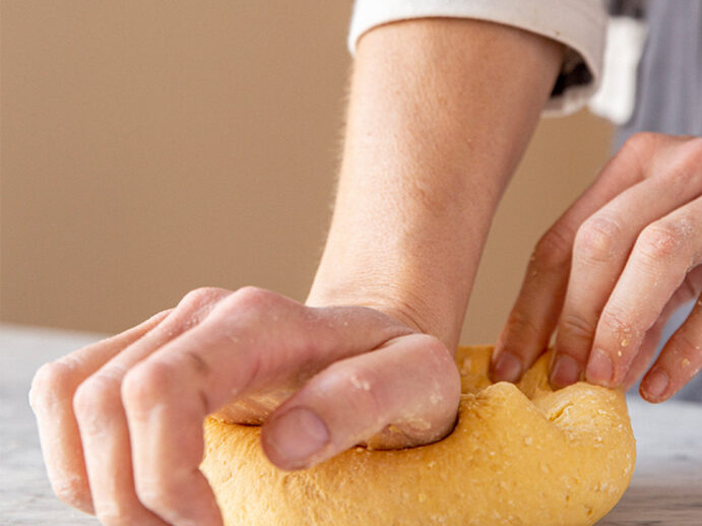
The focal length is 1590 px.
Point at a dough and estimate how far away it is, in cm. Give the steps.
Location: (444, 481)
Endpoints: (222, 509), (634, 450)
Size in the image = sqrt((634 - 222)**2 + (509 - 450)**2) = 416 px
Actual size ~ 17.5 cm
Distance from the camera = focal length * actual size / size in the image = 1590 * 17.5 / 416 = 66.9 cm
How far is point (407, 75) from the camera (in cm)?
82.3
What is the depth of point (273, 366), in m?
0.611
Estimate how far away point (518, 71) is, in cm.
84.4
